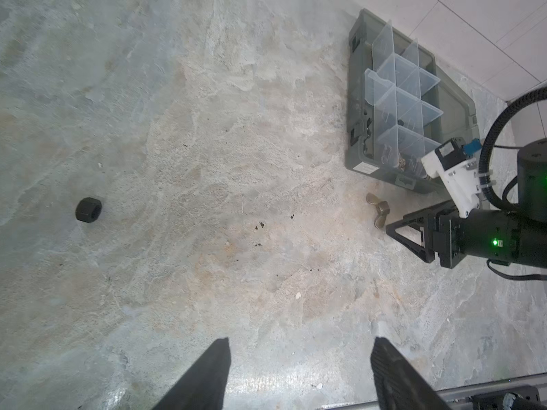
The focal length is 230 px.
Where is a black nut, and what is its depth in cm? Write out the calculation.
Position in the image: (88, 211)
Endpoints: (84, 221), (92, 198)
Size in the image = √((92 - 84)² + (221 - 198)²) = 24 px
Real size ≈ 2.2 cm
Depth = focal length · real size / size in the image = 230 · 2.2 / 24 = 21.1 cm
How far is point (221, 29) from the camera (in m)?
0.339
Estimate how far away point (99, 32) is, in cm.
27.2
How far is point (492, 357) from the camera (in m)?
0.443
